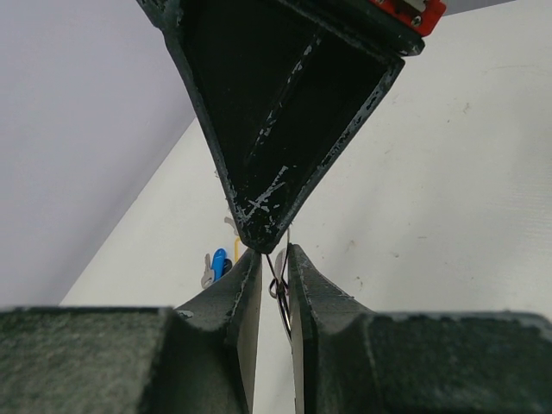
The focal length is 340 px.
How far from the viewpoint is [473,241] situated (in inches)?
11.68

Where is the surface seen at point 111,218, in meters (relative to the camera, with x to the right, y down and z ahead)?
(-0.318, 0.016, 0.650)

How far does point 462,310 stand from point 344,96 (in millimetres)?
243

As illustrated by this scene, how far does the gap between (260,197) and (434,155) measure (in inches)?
12.35

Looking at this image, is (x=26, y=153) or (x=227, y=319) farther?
(x=26, y=153)

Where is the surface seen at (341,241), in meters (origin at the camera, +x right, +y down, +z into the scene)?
(0.070, 0.034, 0.366)

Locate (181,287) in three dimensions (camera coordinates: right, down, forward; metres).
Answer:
(-0.126, 0.103, 0.450)

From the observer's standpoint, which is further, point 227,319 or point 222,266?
point 222,266

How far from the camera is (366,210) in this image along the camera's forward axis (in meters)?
0.37

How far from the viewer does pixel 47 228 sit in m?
0.57

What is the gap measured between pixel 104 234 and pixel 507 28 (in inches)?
28.07

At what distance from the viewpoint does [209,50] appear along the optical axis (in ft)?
0.32

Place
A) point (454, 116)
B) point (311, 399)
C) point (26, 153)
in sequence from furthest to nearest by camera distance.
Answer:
1. point (26, 153)
2. point (454, 116)
3. point (311, 399)

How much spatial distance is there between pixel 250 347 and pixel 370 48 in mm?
87

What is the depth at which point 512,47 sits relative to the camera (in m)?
0.40

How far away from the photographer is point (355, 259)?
13.61 inches

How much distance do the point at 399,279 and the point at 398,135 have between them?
187 mm

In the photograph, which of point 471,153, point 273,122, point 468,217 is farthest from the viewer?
point 471,153

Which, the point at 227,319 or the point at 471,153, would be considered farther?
the point at 471,153

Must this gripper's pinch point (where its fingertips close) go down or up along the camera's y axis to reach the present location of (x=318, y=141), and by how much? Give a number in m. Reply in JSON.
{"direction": "up", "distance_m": 0.040}

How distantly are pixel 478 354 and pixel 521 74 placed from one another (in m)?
0.46

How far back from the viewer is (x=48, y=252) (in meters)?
0.58

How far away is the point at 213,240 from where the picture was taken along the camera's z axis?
471mm

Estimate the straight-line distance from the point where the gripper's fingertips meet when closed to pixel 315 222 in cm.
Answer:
25.5

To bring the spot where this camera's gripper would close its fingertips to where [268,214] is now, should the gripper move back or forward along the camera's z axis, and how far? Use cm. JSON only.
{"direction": "back", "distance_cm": 3.0}

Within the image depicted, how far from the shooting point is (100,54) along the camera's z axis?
596mm

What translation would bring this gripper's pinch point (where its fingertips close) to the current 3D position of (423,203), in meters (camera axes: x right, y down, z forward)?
(0.149, -0.025, 0.193)
